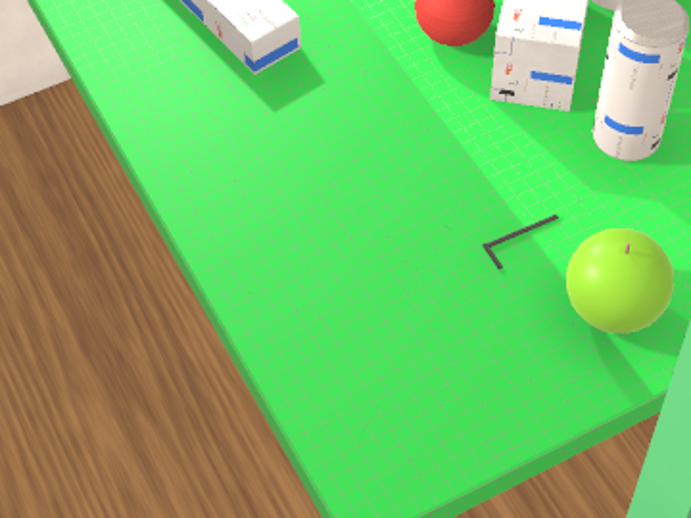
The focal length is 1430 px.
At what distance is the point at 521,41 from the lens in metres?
1.085

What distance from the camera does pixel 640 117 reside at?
1.061 metres

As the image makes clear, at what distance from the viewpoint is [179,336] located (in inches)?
74.81

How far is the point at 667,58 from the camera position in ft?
3.320

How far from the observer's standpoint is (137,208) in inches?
79.80

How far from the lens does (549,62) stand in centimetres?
109.7

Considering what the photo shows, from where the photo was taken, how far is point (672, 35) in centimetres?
100.0

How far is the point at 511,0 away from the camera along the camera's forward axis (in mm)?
1106

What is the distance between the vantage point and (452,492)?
0.947m
